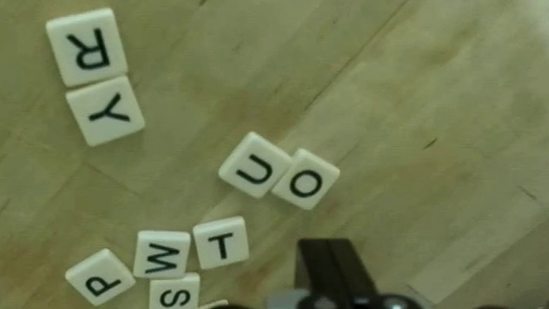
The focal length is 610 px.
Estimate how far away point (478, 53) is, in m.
0.197
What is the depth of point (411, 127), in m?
0.209
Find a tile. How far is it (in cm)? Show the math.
Location: (105, 109)
Edges: (76, 120), (136, 101)
Size in pixels = √((136 − 76)² + (120 − 101)²) = 63 px
Actual size ≈ 1.9 cm
Depth = focal length × actual size / size in pixels = 610 × 1.9 / 63 = 18.4 cm
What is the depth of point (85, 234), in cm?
21.1
